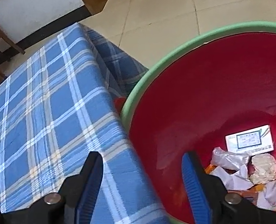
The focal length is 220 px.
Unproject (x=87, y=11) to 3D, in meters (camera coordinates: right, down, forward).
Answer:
(-0.462, -0.900, 1.819)

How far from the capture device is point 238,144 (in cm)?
38.5

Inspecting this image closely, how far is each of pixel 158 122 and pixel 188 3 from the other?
1242 mm

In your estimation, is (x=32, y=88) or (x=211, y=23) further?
(x=211, y=23)

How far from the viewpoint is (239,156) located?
363mm

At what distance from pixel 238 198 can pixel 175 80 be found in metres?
0.233

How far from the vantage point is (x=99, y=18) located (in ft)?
5.697

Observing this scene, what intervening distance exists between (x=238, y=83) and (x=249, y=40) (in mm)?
85

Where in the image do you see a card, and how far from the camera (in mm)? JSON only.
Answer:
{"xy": [249, 139], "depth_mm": 376}

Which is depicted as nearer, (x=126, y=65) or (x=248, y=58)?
(x=248, y=58)

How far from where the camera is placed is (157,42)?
118.9 cm

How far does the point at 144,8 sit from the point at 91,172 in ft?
5.230

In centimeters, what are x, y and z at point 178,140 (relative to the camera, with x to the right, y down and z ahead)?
(6.6, 4.6, 35.5)

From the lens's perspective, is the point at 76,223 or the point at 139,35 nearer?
the point at 76,223

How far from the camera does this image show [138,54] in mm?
1210

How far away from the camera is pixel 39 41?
2138mm

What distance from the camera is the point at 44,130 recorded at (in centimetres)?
25.9

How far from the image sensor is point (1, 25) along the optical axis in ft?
6.422
